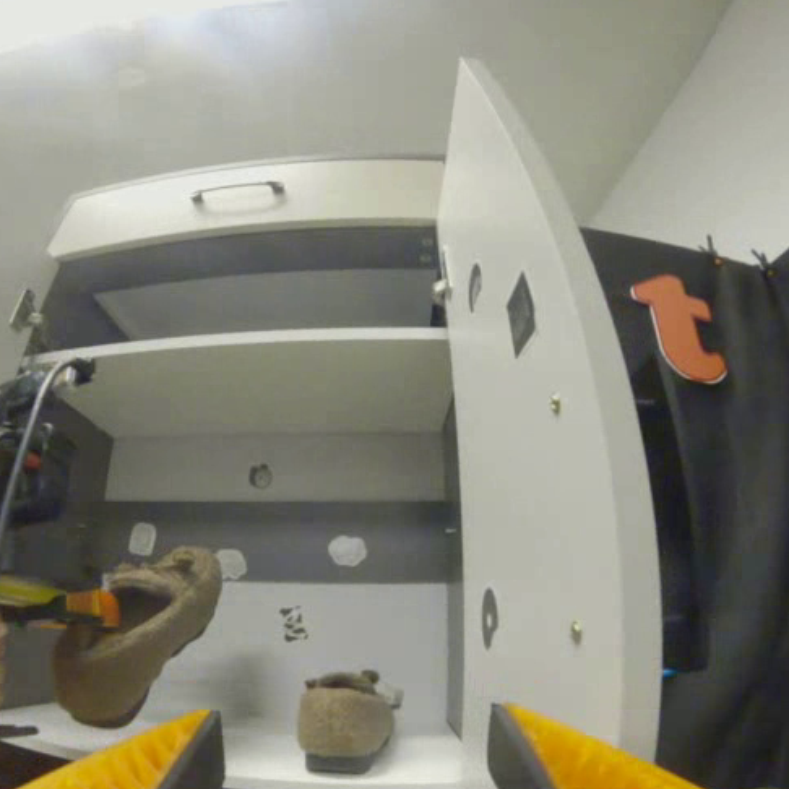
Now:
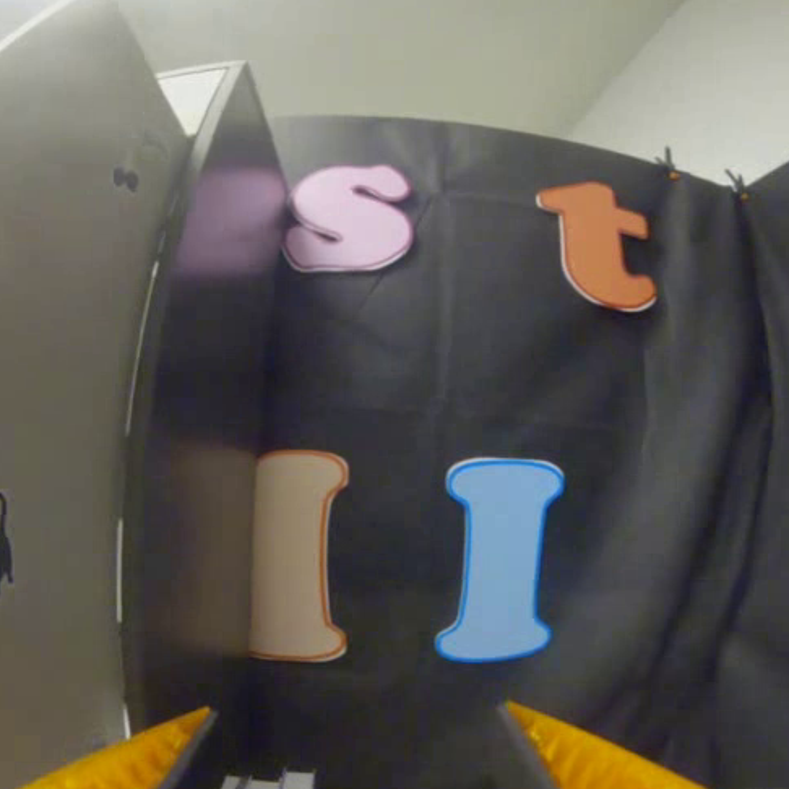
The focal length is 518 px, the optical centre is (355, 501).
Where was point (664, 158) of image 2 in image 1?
[707, 246]
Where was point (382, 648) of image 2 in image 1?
hidden
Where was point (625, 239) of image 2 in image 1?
[697, 322]
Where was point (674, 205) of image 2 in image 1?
[724, 288]
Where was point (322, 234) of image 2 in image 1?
hidden
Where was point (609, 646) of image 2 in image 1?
[735, 659]
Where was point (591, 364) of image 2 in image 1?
[692, 428]
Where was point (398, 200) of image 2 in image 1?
hidden
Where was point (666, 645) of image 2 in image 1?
[774, 652]
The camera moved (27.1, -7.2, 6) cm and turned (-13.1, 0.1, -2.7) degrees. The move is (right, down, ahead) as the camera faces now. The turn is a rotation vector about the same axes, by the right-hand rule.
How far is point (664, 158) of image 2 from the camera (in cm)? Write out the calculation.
Match in image 1: (707, 246)
Lens distortion: too large to triangulate
Estimated depth ≈ 64.5 cm
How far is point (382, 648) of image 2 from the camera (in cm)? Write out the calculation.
Match in image 1: hidden, so can't triangulate
Estimated depth ≈ 70.3 cm
